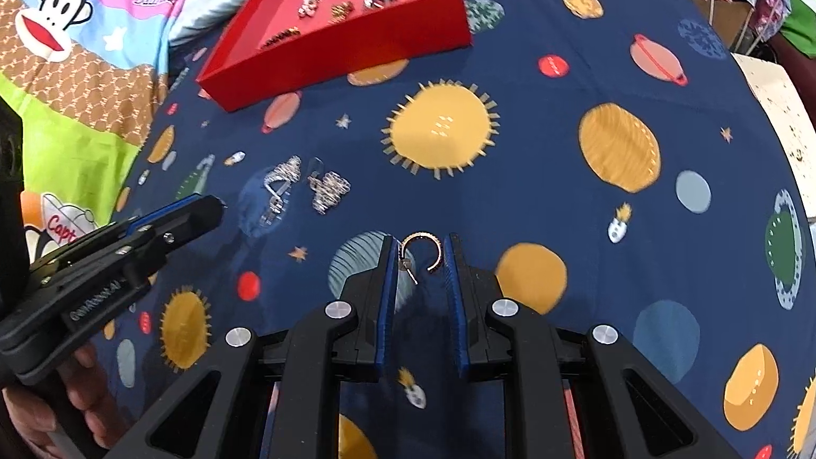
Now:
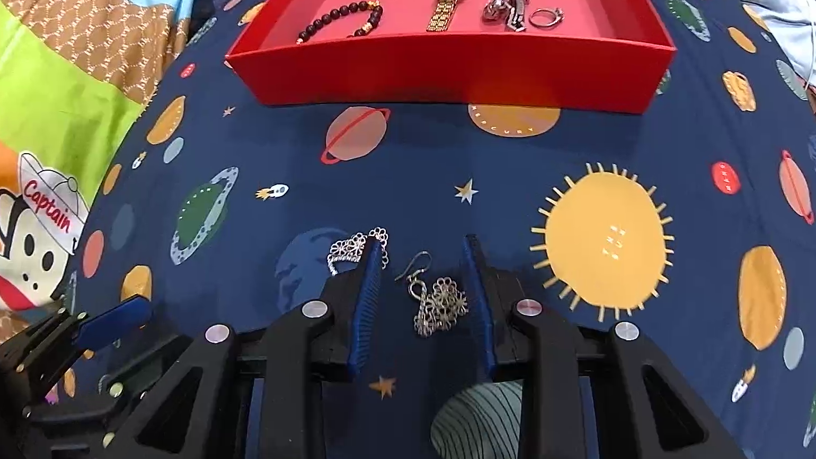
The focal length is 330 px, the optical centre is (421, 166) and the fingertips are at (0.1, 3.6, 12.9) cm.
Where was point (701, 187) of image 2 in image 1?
[528, 77]
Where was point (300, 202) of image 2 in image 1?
[250, 160]
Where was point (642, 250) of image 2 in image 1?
[468, 127]
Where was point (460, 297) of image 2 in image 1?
[340, 182]
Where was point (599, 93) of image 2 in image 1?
[427, 38]
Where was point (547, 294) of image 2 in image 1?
[395, 169]
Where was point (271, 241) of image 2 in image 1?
[234, 187]
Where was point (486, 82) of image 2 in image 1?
[357, 55]
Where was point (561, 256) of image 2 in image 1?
[403, 142]
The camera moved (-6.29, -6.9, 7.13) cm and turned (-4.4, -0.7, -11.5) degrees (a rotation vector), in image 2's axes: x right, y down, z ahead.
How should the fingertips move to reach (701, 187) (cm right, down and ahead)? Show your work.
Same point in image 1: (528, 77)
Lens distortion: too large to triangulate
Depth by eye: about 12.5 cm
Right of the camera: about 14.6 cm
Down from the camera: about 1.1 cm
From the fingertips = (right, down, depth) - fingertips = (14.6, 1.1, 12.5) - (0.1, 3.6, 12.9) = (14.5, -2.5, -0.4) cm
Between the fingers? no
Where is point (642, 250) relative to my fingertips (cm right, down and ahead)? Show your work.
Same point in image 1: (468, 127)
Lens distortion: too large to triangulate
Depth by eye: about 11.9 cm
Right of the camera: about 9.9 cm
Down from the camera: about 3.8 cm
From the fingertips = (right, down, depth) - fingertips = (9.9, 3.8, 11.9) - (0.1, 3.6, 12.9) = (9.8, 0.2, -1.0) cm
Between the fingers? no
